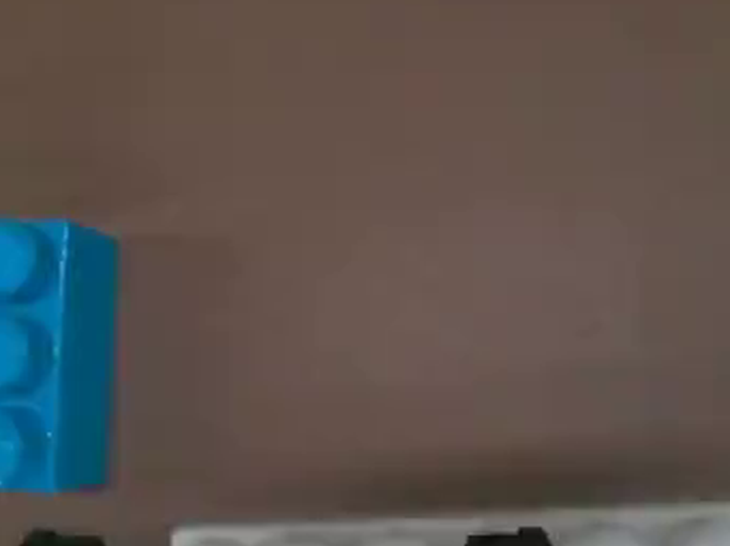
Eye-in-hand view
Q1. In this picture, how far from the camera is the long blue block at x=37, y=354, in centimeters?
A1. 27.3 cm

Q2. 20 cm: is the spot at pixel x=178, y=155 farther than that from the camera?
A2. Yes

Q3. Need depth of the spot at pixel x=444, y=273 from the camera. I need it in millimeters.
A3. 300 mm

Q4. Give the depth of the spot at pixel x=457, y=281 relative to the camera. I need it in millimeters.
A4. 298 mm

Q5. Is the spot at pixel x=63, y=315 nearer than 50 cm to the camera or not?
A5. Yes

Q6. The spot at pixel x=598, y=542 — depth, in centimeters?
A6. 24.3 cm

